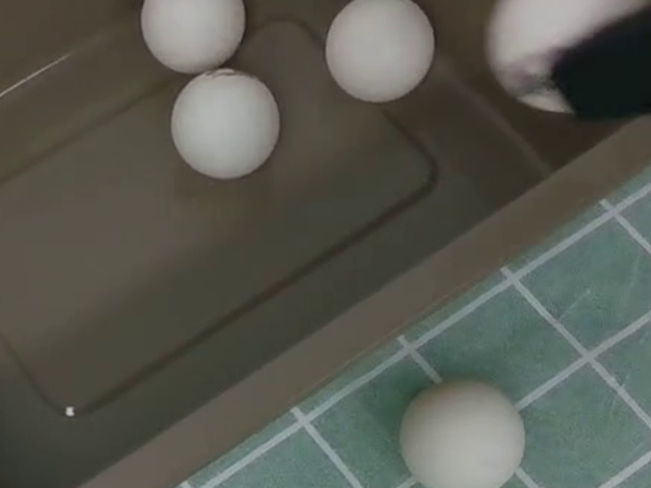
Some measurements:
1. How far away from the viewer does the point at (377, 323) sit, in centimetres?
The camera is 39.0 centimetres from the point at (377, 323).
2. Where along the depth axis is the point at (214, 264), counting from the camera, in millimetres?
494 millimetres from the camera.
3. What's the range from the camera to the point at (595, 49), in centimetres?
Approximately 35.1 centimetres.
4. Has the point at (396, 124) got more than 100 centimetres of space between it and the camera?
No.
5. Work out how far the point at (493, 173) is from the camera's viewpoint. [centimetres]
Somewhere near 52.3 centimetres.
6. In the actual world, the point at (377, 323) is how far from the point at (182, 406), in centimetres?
Roughly 10.5 centimetres.
